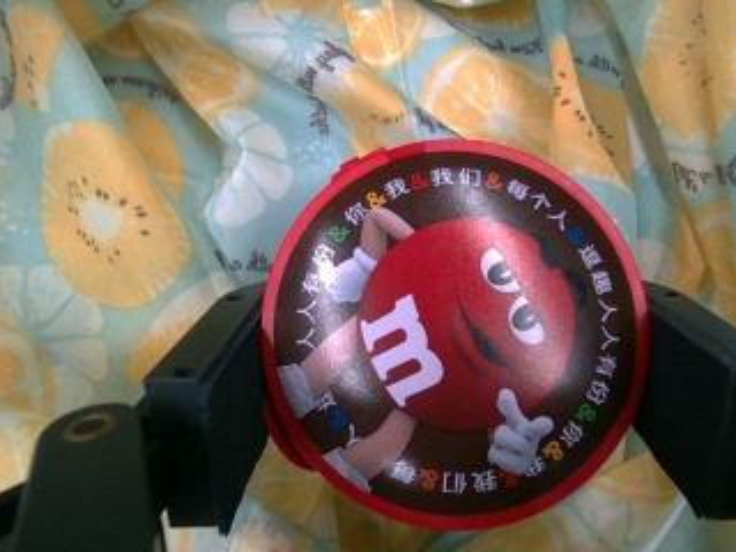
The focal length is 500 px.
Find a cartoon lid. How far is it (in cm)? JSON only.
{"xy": [456, 313], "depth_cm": 8.0}
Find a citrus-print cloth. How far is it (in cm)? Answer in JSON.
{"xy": [58, 247], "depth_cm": 13.1}
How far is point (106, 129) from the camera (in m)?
0.116
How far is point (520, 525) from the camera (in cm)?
11.9
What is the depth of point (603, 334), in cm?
8.1
